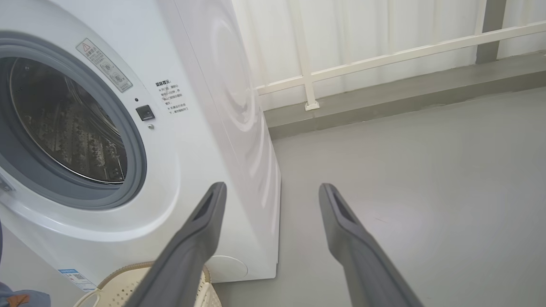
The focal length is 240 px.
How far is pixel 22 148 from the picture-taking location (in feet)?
1.516

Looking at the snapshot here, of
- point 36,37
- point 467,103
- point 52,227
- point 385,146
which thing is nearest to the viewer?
point 36,37

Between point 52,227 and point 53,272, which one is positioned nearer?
point 52,227

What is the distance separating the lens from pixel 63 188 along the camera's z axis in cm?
48.3

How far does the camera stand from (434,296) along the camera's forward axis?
0.451 m

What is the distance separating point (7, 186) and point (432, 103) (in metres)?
1.492

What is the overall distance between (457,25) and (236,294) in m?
1.451

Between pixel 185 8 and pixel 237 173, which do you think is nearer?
pixel 185 8

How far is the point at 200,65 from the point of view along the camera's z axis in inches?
14.13

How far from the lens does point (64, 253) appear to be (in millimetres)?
537

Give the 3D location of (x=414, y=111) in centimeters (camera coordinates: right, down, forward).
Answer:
(66.6, -19.7, 113.7)

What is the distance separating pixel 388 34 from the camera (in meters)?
1.165

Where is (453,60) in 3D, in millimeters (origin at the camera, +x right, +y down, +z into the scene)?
(944, -489, 1270)

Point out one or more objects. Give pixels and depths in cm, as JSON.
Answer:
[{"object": "white railing", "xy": [390, 58], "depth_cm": 119.1}, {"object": "low grey kerb", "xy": [414, 91], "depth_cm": 114.9}]

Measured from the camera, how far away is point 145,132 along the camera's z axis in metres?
0.379

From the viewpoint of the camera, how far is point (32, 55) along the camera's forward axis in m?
0.321

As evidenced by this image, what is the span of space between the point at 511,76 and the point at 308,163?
980 millimetres

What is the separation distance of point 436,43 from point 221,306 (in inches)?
55.79
